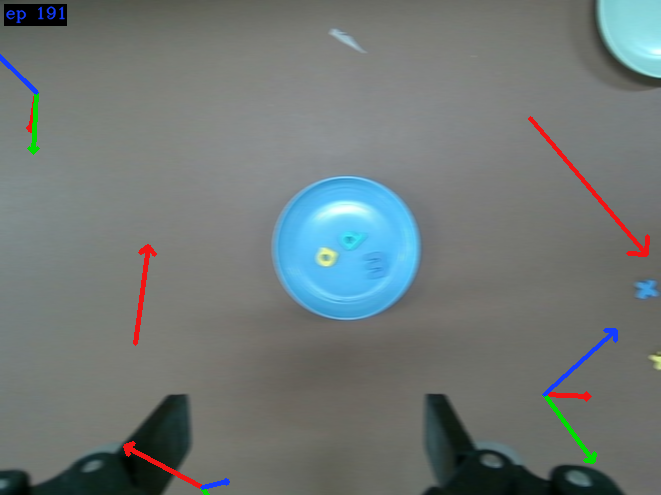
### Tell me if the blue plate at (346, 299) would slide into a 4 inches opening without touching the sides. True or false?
false

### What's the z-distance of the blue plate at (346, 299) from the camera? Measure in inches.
22.3 inches

